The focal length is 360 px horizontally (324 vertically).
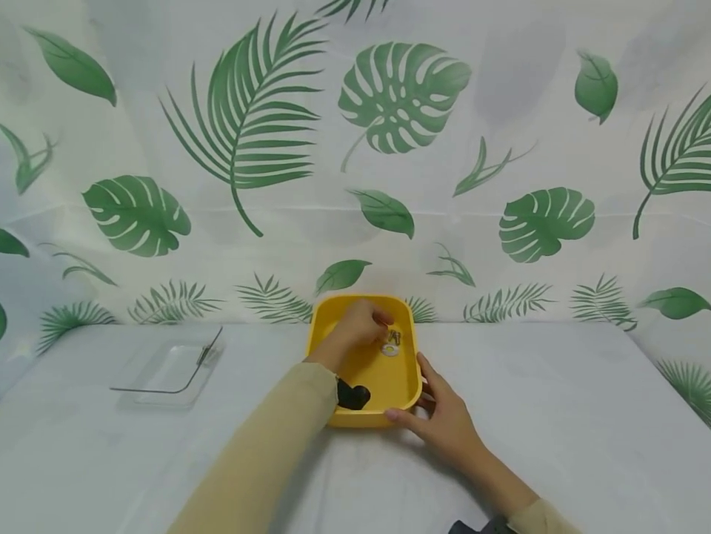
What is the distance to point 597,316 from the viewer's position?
2.158 feet

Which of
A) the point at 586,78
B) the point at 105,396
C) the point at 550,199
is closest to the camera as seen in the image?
the point at 586,78

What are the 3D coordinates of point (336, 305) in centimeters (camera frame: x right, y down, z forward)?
(-2.8, 6.8, 58.1)

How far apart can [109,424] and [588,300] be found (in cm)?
79.4

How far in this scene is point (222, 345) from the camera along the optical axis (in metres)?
0.625

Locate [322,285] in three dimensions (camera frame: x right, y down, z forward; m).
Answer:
(-0.055, 0.036, 0.625)

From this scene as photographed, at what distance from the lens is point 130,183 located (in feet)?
1.694

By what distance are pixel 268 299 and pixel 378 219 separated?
10.33 inches

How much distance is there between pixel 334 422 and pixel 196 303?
0.347m

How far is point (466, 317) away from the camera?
66.3cm

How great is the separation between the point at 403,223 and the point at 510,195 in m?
0.156

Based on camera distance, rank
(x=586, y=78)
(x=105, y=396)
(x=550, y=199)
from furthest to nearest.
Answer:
(x=105, y=396)
(x=550, y=199)
(x=586, y=78)

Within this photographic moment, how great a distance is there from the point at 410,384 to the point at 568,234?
1.151 ft

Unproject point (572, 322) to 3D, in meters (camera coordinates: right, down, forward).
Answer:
(0.426, 0.121, 0.667)

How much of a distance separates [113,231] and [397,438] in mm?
518

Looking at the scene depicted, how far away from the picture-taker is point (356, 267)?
23.52 inches

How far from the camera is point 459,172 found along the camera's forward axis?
18.43 inches

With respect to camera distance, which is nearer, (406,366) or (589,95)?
(589,95)

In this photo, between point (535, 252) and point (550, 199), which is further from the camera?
point (535, 252)

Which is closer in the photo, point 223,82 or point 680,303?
point 223,82

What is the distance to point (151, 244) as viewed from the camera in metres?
0.582

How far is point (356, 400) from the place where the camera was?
464mm

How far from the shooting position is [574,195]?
0.485 m
